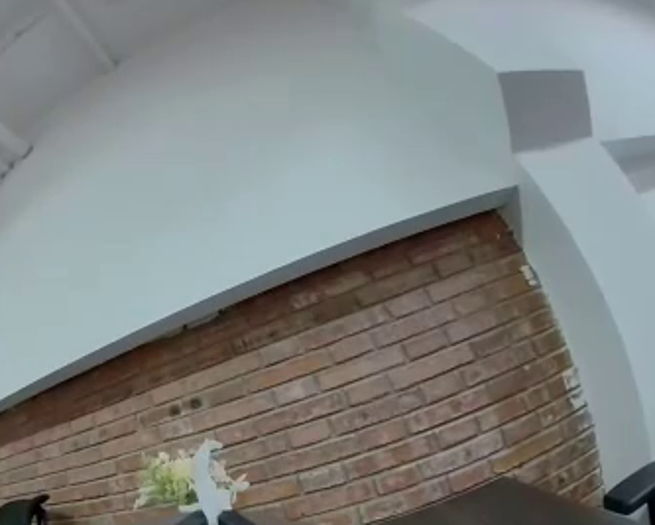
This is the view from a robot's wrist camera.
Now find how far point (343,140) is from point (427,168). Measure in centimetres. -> 24.7 centimetres.
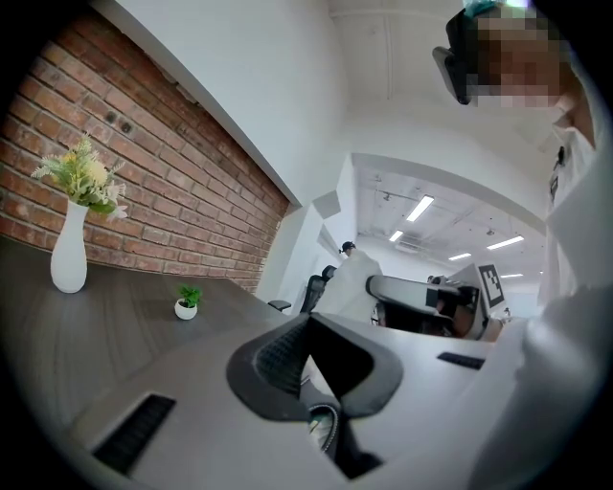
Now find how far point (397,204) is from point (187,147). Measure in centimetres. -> 393.8 centimetres.
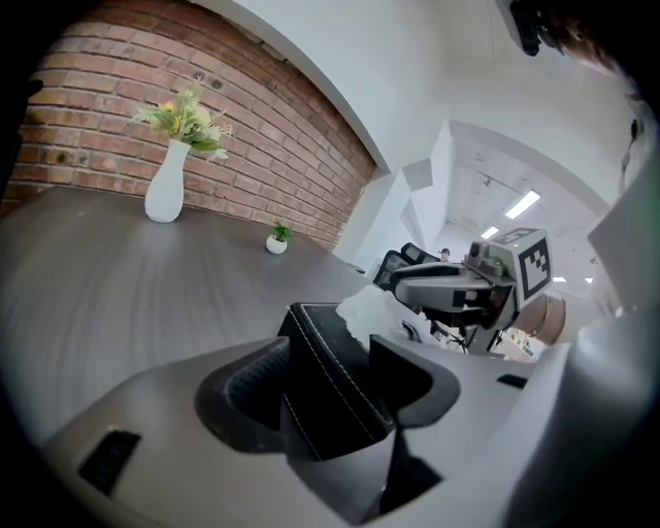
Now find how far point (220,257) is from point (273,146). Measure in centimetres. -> 53.8 centimetres.
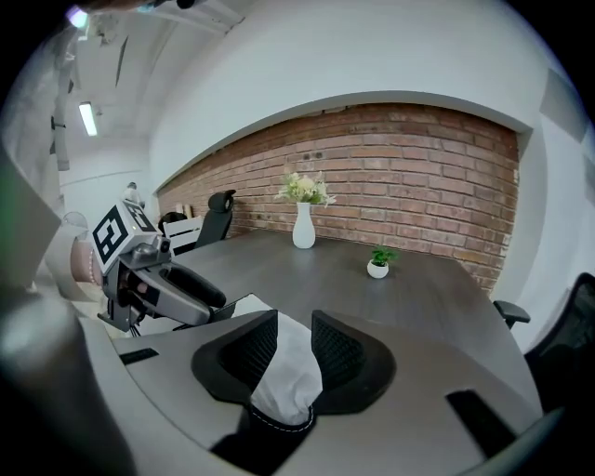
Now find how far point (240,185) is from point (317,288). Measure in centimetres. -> 99.0 centimetres.
